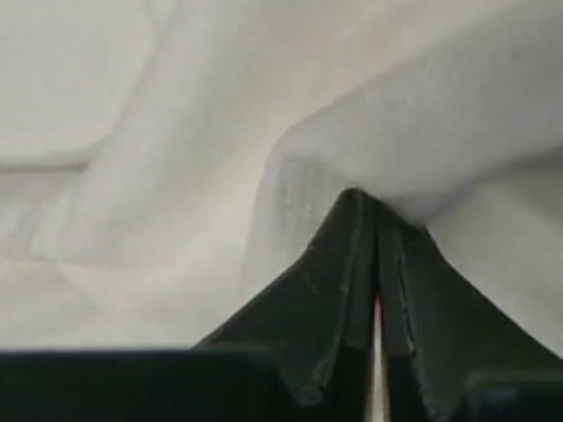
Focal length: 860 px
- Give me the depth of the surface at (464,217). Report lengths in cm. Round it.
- 15 cm
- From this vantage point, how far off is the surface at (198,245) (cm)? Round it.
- 22 cm
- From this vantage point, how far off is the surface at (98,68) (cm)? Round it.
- 22 cm
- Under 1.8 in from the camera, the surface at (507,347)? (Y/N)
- N
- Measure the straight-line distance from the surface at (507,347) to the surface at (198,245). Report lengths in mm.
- 143 mm
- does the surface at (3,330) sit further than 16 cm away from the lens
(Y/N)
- Y
